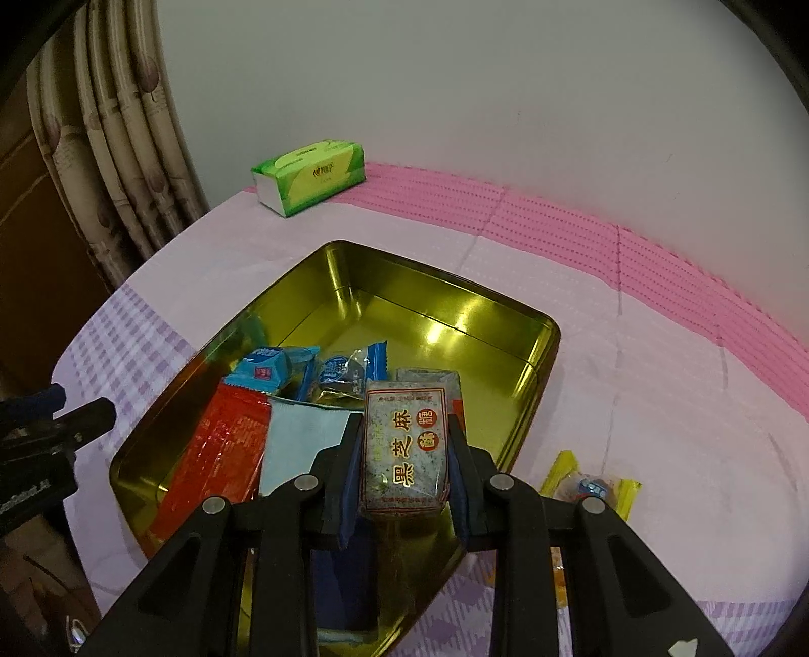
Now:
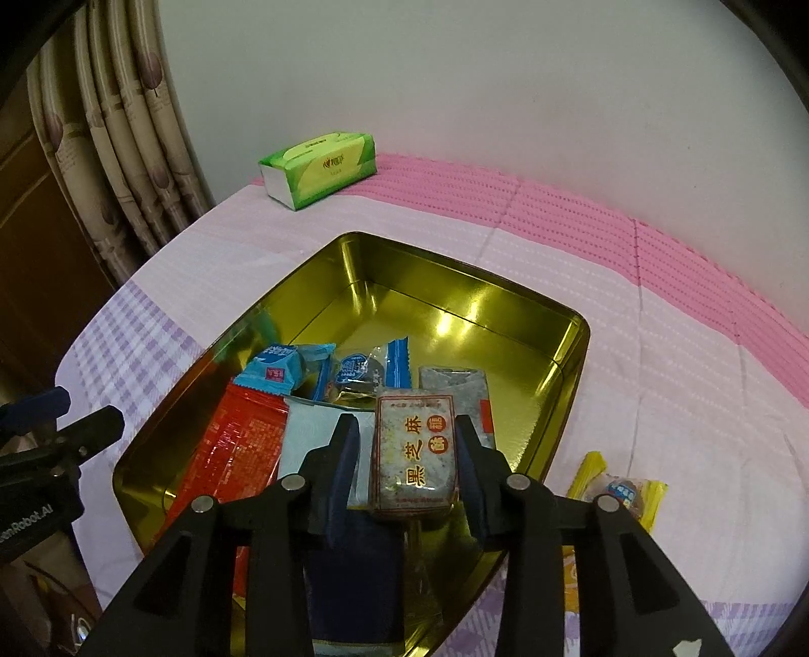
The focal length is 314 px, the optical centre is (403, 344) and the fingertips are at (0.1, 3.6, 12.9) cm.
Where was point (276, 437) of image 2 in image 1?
[262, 434]
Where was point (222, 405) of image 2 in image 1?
[213, 403]
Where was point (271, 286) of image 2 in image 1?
[261, 291]
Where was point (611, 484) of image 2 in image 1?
[583, 482]
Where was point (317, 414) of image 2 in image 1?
[300, 412]
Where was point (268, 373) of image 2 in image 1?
[256, 372]
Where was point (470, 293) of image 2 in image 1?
[450, 300]
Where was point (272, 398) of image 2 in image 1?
[259, 397]
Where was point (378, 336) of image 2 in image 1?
[361, 340]
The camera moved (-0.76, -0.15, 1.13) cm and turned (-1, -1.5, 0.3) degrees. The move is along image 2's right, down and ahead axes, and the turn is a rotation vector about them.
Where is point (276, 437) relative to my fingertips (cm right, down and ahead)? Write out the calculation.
Match in image 1: (262, 434)
Lens distortion: too large to triangulate
Depth by eye ~ 13.9 cm
Right of the camera ~ -6.1 cm
Down from the camera ~ 4.5 cm
From the fingertips = (right, down, depth) - fingertips = (-6.1, 4.5, 13.9) - (0.1, 3.6, 12.9) = (-6.2, 0.9, 1.0) cm
Would the fingertips close on that exact spot? no
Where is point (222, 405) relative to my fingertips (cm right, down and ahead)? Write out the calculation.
Match in image 1: (213, 403)
Lens distortion: too large to triangulate
Depth by eye ~ 15.0 cm
Right of the camera ~ -9.9 cm
Down from the camera ~ 3.3 cm
From the fingertips = (right, down, depth) - fingertips = (-9.9, 3.3, 15.0) - (0.1, 3.6, 12.9) = (-10.0, -0.3, 2.1) cm
Would the fingertips close on that exact spot? no
